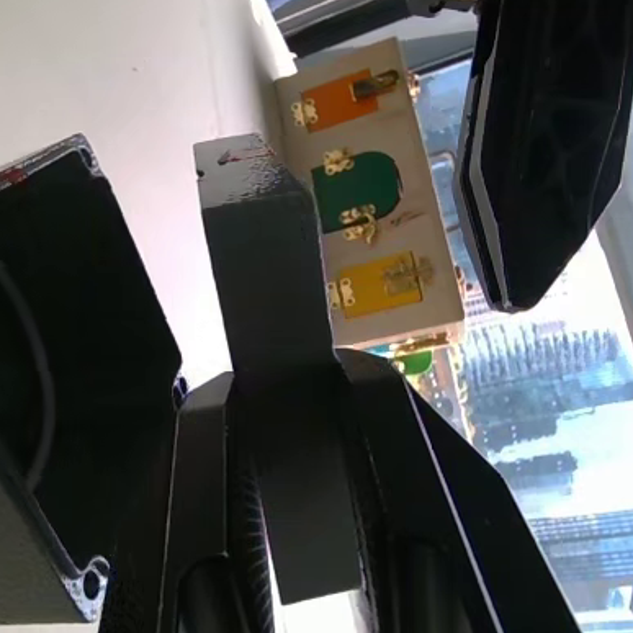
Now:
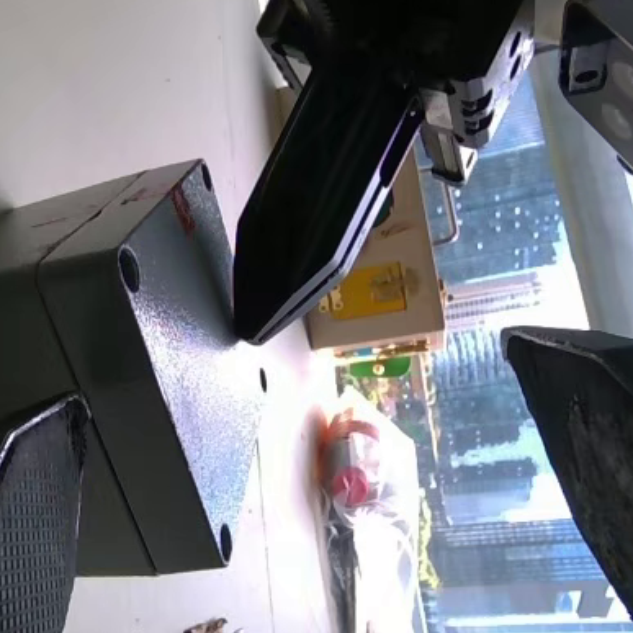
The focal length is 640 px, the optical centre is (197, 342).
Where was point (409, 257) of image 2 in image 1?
[422, 246]
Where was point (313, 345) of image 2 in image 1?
hidden
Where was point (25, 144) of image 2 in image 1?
out of view
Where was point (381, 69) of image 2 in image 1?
moved
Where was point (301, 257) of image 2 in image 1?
moved
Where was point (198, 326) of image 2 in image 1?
moved
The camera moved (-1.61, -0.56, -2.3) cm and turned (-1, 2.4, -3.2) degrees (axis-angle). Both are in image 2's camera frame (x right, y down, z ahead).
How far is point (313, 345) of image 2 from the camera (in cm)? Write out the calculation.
Match in image 1: hidden, so can't triangulate
Estimated depth ≈ 55.5 cm
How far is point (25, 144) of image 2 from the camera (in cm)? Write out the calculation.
Match in image 1: out of view, so can't triangulate
Estimated depth ≈ 17.0 cm
